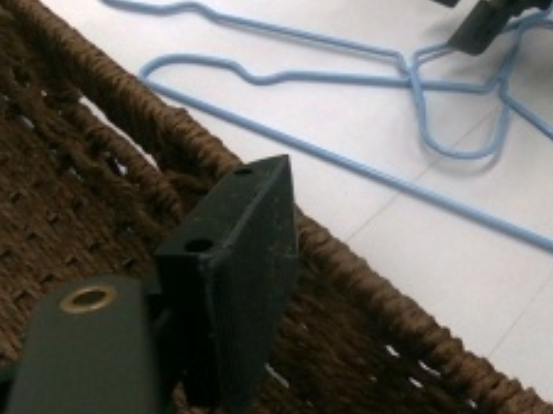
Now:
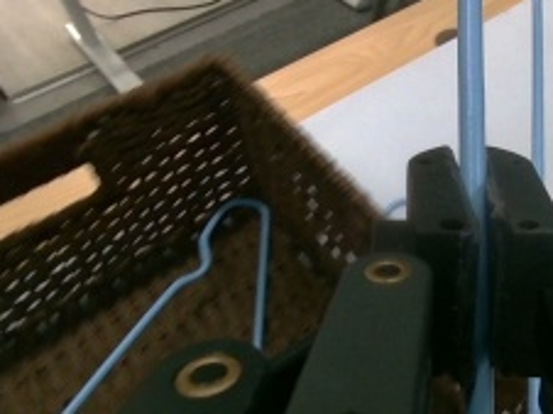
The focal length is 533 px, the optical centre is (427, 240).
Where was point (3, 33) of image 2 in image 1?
out of view
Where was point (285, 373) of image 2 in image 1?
on the gripper
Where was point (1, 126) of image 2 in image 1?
out of view
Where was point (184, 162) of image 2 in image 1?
out of view
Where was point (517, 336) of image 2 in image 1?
on the gripper
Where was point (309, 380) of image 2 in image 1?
on the gripper
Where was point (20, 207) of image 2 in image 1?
out of view
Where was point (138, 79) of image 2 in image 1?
out of view
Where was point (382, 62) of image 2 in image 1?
out of view
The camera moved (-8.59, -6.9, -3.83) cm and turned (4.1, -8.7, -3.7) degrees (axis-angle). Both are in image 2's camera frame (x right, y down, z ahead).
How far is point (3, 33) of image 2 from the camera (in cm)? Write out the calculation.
Match in image 1: out of view, so can't triangulate
Depth ≈ 160.0 cm
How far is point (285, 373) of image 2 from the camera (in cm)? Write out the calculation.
Match in image 1: it moves with the camera, so can't triangulate
Depth ≈ 7.1 cm
